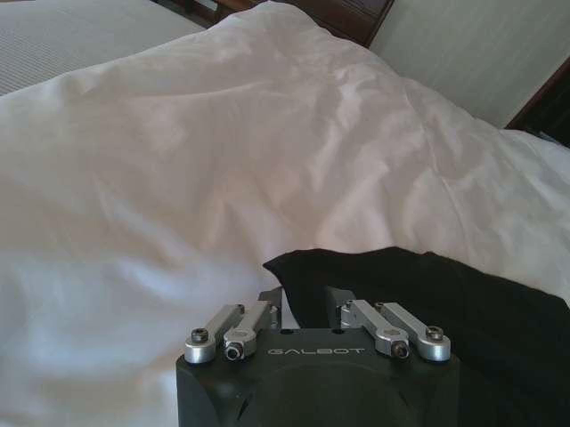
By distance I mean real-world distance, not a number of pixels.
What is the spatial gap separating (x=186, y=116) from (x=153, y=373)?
0.784 ft

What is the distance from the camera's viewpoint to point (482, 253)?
0.431m

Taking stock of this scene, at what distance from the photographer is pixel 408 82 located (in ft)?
3.921

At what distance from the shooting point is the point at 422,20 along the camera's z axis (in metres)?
2.834

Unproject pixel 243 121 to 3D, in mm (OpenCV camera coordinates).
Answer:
(-50, -112, 405)

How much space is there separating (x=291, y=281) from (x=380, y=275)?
0.283 feet

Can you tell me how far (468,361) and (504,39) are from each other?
3.423 metres

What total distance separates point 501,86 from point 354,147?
3.257 metres

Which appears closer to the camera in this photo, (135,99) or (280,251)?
(280,251)

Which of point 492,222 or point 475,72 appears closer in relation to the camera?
point 492,222

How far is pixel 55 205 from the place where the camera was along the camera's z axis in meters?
0.186

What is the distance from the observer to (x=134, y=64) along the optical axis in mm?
363

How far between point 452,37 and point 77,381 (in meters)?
3.469

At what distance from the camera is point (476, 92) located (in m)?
3.092

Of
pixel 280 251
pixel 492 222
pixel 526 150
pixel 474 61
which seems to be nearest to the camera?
pixel 280 251

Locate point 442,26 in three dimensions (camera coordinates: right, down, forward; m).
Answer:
(1.270, -1.569, 2.840)

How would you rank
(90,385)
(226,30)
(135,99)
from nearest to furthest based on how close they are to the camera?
(90,385), (135,99), (226,30)

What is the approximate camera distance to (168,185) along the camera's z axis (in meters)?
0.257

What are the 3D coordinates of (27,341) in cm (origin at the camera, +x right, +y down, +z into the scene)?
(-11.1, 5.3, 14.8)

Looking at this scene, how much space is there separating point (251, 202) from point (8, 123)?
176 mm

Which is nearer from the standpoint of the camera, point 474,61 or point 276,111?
point 276,111

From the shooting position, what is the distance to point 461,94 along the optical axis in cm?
311.8

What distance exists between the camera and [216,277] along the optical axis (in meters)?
0.236
